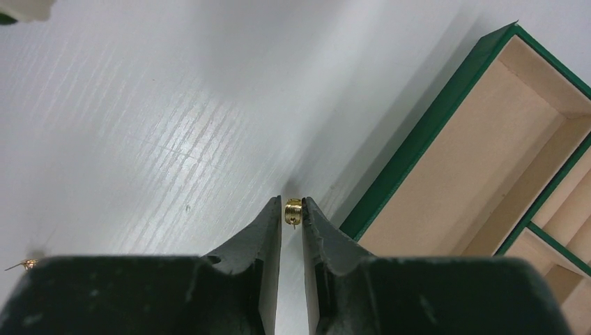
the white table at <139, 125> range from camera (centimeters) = 15.1
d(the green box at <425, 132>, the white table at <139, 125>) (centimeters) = 14.2
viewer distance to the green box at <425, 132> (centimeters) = 14.6
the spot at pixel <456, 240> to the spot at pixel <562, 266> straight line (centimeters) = 5.8
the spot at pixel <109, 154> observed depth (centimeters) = 15.1
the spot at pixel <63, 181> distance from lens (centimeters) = 15.1
